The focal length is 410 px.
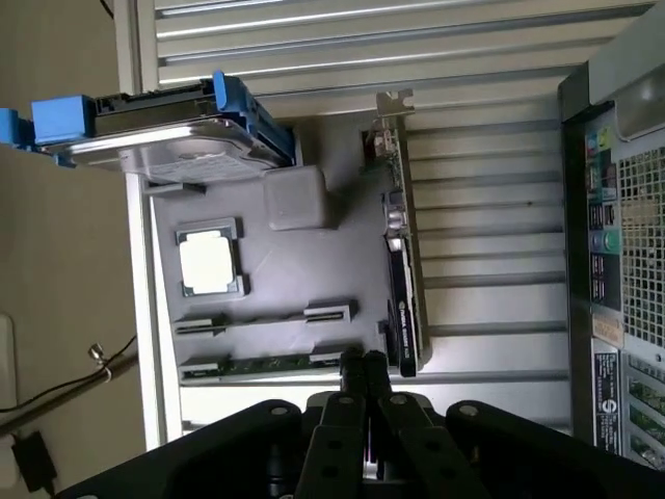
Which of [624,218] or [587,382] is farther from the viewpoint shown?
[587,382]

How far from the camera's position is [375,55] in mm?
329

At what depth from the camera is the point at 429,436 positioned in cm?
8.8

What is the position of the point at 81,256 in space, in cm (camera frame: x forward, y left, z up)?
(131.7, 81.2, -0.6)

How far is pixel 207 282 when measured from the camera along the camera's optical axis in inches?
12.92

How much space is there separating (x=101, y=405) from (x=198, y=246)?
4.241 ft

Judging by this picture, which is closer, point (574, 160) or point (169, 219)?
point (574, 160)

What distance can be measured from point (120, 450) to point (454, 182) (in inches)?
57.11

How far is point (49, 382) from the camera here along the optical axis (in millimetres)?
1352

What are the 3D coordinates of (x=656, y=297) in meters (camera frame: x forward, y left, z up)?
(0.229, -0.184, -0.025)

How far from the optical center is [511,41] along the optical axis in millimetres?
315

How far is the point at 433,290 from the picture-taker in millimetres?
333

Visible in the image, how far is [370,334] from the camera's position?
325 mm

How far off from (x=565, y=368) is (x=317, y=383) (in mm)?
200

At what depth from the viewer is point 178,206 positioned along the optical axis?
342 mm

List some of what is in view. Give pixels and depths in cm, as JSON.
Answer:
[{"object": "square silver processor chip", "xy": [208, 260], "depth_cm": 32.7}, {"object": "ram", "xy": [270, 365], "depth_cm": 32.4}, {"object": "metal-cased hard drive", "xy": [157, 131], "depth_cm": 19.1}]

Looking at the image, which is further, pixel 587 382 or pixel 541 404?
pixel 541 404

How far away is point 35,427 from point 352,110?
1.62 m
